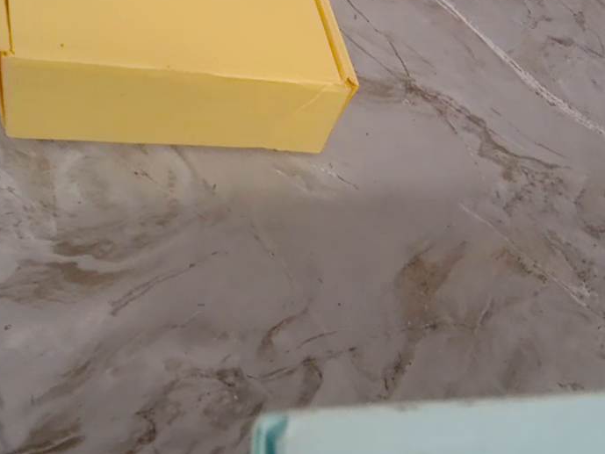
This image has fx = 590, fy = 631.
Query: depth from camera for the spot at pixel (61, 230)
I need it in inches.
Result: 9.4
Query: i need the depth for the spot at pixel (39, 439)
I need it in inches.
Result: 7.7
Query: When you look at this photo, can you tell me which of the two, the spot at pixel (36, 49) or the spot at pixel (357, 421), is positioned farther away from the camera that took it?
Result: spot at pixel (36, 49)
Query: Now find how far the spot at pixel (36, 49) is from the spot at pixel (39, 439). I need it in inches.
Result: 5.2
